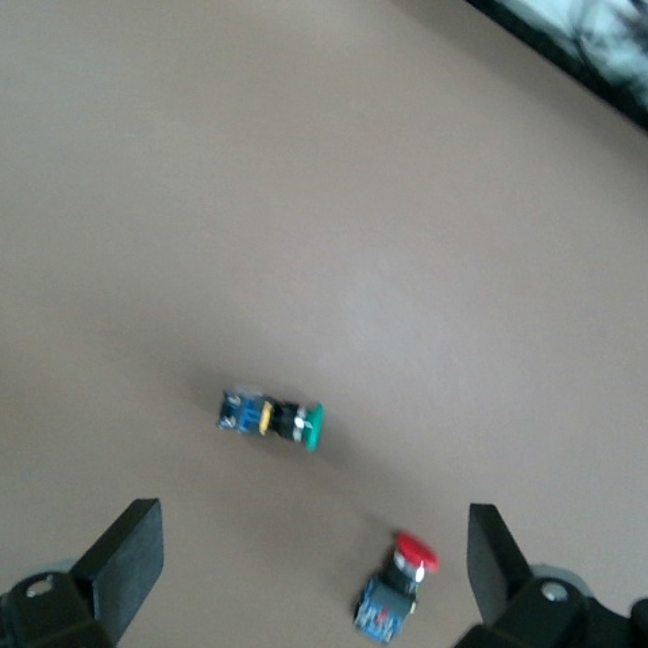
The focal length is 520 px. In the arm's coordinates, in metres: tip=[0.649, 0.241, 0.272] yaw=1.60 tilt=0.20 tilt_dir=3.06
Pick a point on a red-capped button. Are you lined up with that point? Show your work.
Red-capped button: at (394, 593)
Where the gripper would land: (331, 424)
Gap right in the picture ≈ 0.048 m
Gap up in the picture ≈ -0.128 m
Picture right, in the arm's axes = (cos(yaw), sin(yaw)) = (cos(1.60), sin(1.60)) = (-0.029, 1.000)
Picture up, in the arm's axes = (-sin(yaw), cos(yaw)) = (-1.000, -0.029)
Move = gap right * picture right + gap up * picture up = 0.048 * (-0.029, 1.000) + (-0.128) * (-1.000, -0.029) = (0.127, 0.052) m
Goal = tip + move = (0.649, 0.241) + (0.127, 0.052) = (0.776, 0.293) m
Length of the move = sqrt(0.127^2 + 0.052^2) = 0.137 m
Lined up (within 0.02 m)? 0.137 >= 0.02, so no
